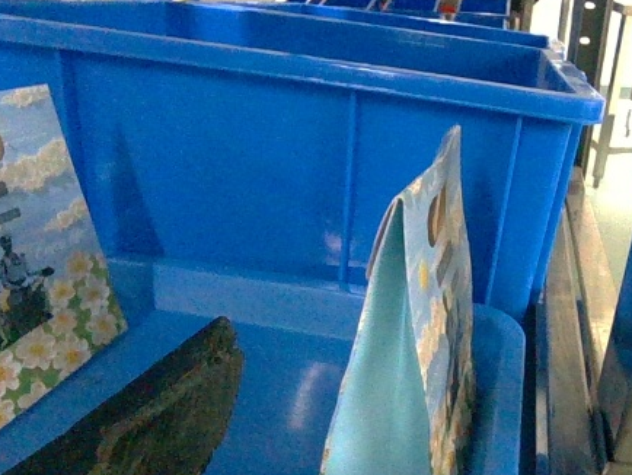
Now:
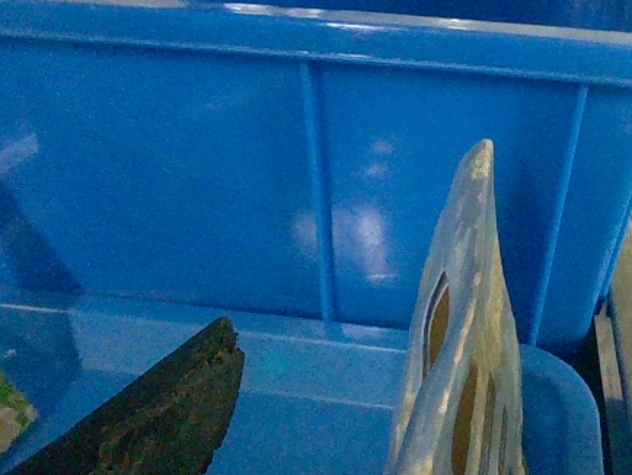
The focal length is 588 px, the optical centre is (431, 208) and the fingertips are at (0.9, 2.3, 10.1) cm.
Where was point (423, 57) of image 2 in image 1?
[424, 93]
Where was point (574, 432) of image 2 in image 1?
[506, 349]
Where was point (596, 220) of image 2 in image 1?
[531, 210]
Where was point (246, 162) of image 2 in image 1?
[302, 161]
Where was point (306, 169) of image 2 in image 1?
[343, 169]
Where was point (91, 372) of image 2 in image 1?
[160, 311]
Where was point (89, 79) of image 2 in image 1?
[196, 96]
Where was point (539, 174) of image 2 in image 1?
[493, 175]
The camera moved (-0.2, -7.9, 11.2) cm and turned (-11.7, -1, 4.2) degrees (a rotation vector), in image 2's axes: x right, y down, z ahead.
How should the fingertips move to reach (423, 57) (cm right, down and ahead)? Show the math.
Same point in image 1: (424, 93)
Lens distortion: small
Without the rotation = (424, 93) rotated by (11.7, 1, -4.2) degrees = (421, -38)
Disparity in y = -38 − 57 = -95 px
Pixels from centre = -38 − 208 = -246 px
Depth = (focal length × move down − pixels from centre × move ahead) / disparity = (588 × (-7.9) − (-246) × 11.2) / (-95) = (-4645.2 − (-2755.2)) / (-95) = -1890 / (-95) = 19.9 cm
Right of the camera = (x − centre x) × depth / focal length = (423 − 431) × 19.9 / 588 = -0.3 cm
Down from the camera = (y − centre y) × depth / focal length = (57 − 208) × 19.9 / 588 = -5.1 cm
Offset = (right, down, depth) − fingertips = (-0.3, -5.1, 19.9) − (0.9, 2.3, 10.1) = (-1.2, -7.4, 9.8) cm
Would closing now pinch that exact spot? no
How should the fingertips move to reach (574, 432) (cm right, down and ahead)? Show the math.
Same point in image 1: (506, 349)
Lens distortion: small
Without the rotation = (506, 349) rotated by (11.7, 1, -4.2) degrees = (520, 221)
Disparity in y = 221 − 432 = -211 px
Pixels from centre = 221 − 208 = 13 px
Depth = (focal length × move down − pixels from centre × move ahead) / disparity = (588 × (-7.9) − 13 × 11.2) / (-211) = (-4645.2 − 145.6) / (-211) = -4790.8 / (-211) = 22.7 cm
Right of the camera = (x − centre x) × depth / focal length = (574 − 431) × 22.7 / 588 = 5.5 cm
Down from the camera = (y − centre y) × depth / focal length = (432 − 208) × 22.7 / 588 = 8.6 cm
Offset = (right, down, depth) − fingertips = (5.5, 8.6, 22.7) − (0.9, 2.3, 10.1) = (4.6, 6.3, 12.6) cm
Would closing now pinch that exact spot? no
